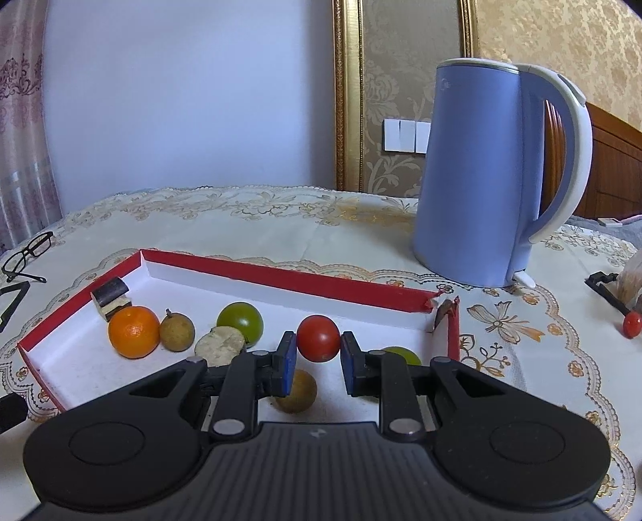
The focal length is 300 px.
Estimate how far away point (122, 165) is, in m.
0.882
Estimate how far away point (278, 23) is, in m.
0.662
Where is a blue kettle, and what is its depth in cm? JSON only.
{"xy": [478, 227], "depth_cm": 25.9}
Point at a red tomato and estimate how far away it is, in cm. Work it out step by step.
Location: (317, 333)
Edges: (318, 315), (318, 362)
Size in pixels = 362 - 315 = 47 px
Actual size ~ 2.2 cm
Distance = focal length * actual size / size in pixels = 300 * 2.2 / 47 = 14.0 cm
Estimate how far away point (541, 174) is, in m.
0.221
